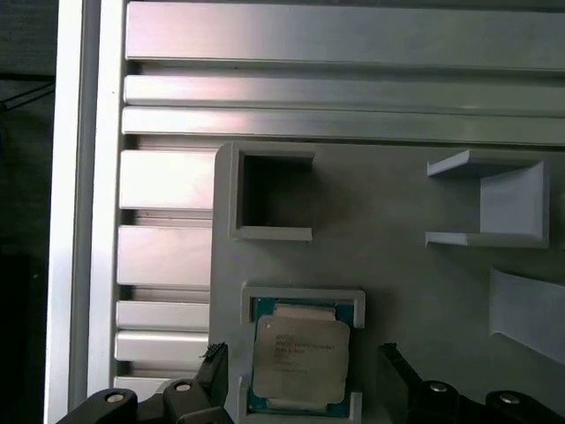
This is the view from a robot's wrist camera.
- Check whether the spot at pixel (x=264, y=329) lies at a greater depth than the spot at pixel (x=115, y=69). Return JSON.
- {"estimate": false}
- What's the range from the camera to the chip pocket at (x=304, y=296)? In centimeters, please. Return JSON.
- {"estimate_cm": 16.3}
- Where along the depth axis is the spot at pixel (x=64, y=352), counting from the camera? In centimeters, please. Return JSON.
- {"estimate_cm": 18.3}
- Quick one: depth of the spot at pixel (x=192, y=359)? In centimeters, please. Return JSON.
- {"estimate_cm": 18.2}
- Which one is more in the foreground, the spot at pixel (x=463, y=240) or the spot at pixel (x=83, y=66)? Return JSON.
- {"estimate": "spot at pixel (x=463, y=240)"}
- Tell me the distance from the viewpoint to the spot at pixel (x=98, y=37). In centimeters, please. Return JSON.
- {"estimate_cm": 18.8}
